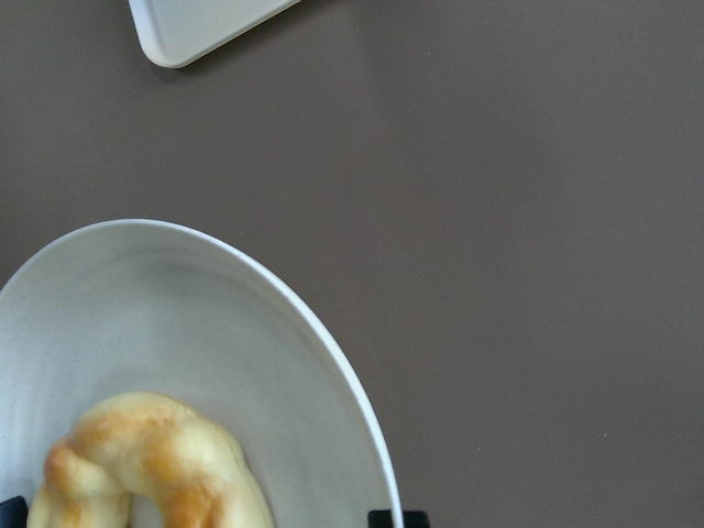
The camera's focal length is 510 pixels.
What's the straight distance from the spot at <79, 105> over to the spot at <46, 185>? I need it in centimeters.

8.4 cm

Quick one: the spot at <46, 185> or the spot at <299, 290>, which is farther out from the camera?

the spot at <46, 185>

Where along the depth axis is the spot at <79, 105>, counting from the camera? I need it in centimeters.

47.2 cm

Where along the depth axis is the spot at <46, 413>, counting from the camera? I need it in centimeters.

20.6 cm

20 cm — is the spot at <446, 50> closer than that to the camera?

no

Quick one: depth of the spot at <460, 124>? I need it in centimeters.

35.5 cm

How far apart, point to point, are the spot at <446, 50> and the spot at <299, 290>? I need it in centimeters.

20.6 cm

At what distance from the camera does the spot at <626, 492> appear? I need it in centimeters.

32.2 cm

